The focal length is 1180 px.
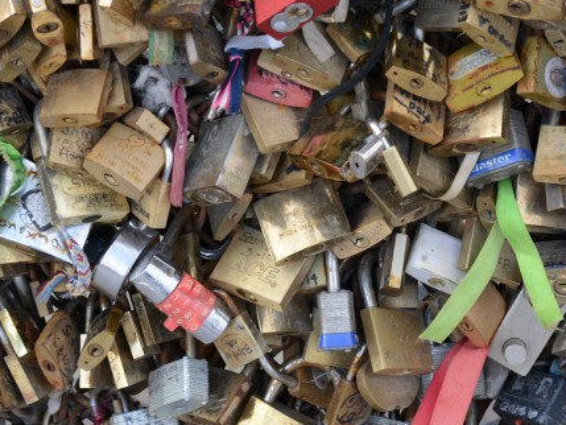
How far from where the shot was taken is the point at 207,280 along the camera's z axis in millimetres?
2200

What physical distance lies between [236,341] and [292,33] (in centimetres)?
59

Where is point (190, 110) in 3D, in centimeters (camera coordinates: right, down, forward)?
(-17, -18, 212)

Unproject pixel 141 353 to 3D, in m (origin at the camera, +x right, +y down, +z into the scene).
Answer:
(-0.26, 0.26, 2.20)

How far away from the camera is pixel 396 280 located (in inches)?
84.5

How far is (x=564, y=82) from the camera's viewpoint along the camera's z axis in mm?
2017

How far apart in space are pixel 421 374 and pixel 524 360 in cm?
19

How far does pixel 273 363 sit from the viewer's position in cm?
228

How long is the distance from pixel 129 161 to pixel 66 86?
17cm

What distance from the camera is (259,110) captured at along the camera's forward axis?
2.02m

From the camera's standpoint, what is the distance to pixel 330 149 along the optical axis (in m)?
2.06

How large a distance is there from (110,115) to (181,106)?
0.13 metres

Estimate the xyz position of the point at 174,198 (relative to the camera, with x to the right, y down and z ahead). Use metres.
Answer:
(-0.19, -0.02, 2.09)

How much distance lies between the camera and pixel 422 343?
2.20 metres

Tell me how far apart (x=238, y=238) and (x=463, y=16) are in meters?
0.58

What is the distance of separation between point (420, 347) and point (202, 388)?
1.34 ft

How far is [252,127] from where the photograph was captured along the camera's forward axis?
2016 millimetres

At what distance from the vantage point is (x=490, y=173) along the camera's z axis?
206cm
